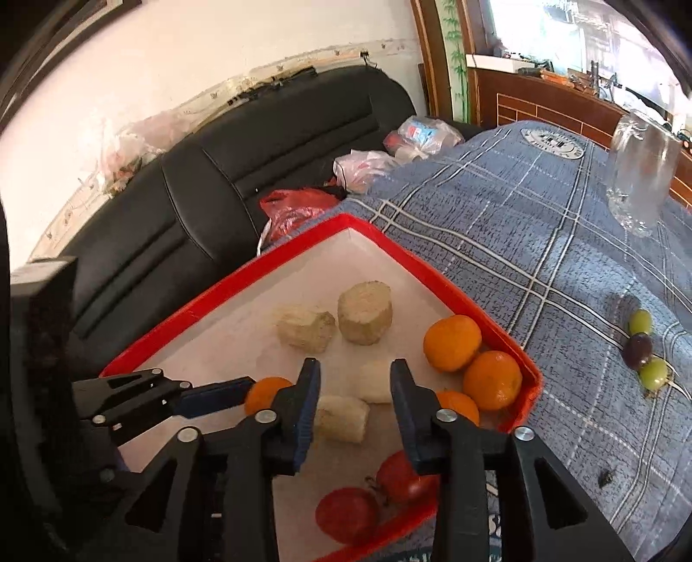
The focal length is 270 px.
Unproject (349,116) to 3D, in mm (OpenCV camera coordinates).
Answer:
(-14, -688, 846)

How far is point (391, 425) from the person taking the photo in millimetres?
141

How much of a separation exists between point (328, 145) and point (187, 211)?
0.539 metres

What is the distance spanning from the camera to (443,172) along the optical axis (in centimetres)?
28.8

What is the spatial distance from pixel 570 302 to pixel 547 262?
39 millimetres

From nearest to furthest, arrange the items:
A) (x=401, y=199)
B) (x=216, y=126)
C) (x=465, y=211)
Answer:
(x=465, y=211)
(x=401, y=199)
(x=216, y=126)

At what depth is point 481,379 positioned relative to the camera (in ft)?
0.404

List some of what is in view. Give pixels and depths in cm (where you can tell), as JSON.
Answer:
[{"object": "blue plaid cloth", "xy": [498, 242], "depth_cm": 19.6}, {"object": "glass mug", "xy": [644, 169]}]

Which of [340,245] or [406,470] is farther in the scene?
[340,245]

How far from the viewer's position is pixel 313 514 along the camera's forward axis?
0.371 ft

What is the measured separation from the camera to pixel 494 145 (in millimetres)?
322

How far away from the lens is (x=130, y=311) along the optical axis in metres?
0.659

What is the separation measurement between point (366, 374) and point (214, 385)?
0.312 feet

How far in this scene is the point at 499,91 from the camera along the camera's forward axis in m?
0.716

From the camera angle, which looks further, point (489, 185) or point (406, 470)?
point (489, 185)

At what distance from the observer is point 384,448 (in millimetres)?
132

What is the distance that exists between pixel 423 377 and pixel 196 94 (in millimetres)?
1144

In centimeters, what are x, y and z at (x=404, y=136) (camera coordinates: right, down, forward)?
(17.6, -55.0, 77.7)
